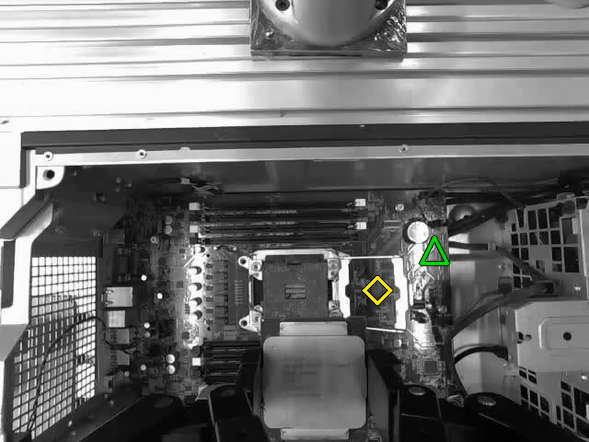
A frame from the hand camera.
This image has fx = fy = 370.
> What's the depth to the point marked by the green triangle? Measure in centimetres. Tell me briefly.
About 33.8 cm from the camera.
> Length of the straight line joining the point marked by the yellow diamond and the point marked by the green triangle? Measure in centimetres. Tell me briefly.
~6.5 cm
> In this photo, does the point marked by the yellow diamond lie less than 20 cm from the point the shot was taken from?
No.
